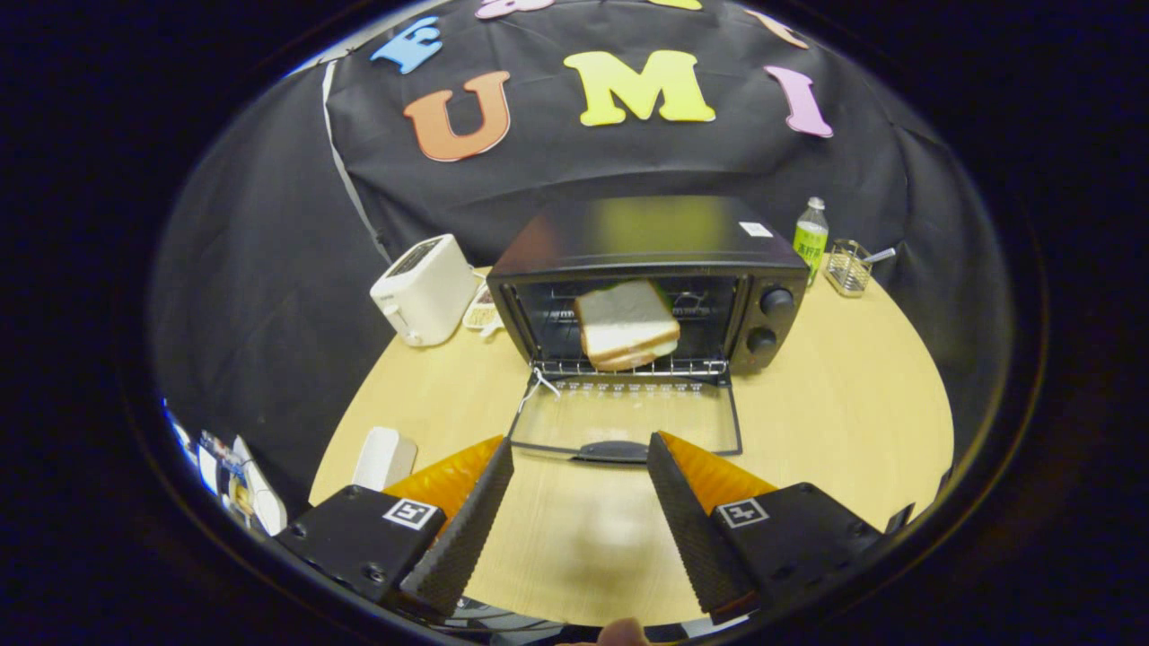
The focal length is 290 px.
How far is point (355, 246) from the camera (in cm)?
65.1
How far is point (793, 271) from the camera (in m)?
0.22
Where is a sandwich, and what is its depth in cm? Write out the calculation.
Location: (627, 325)
Opposite edges: (581, 338), (672, 314)
Apparent size = √((672 - 581)² + (338 - 314)²) = 94 px
True size ≈ 11.1 cm
Distance = focal length · true size / apparent size = 290 · 11.1 / 94 = 34.2 cm
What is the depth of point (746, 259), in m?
0.24
